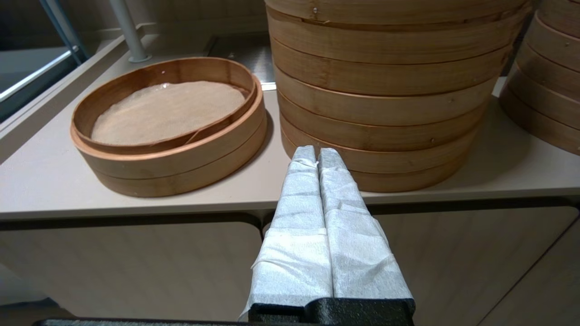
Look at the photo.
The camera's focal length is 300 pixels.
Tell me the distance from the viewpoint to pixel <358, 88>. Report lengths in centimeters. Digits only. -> 28.2
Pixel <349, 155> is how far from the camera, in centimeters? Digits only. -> 33.8
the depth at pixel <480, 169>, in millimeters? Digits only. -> 379
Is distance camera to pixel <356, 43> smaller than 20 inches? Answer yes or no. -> Yes.
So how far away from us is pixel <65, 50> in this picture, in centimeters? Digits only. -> 75.3
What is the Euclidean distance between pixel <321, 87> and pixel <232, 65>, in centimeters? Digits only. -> 25.8
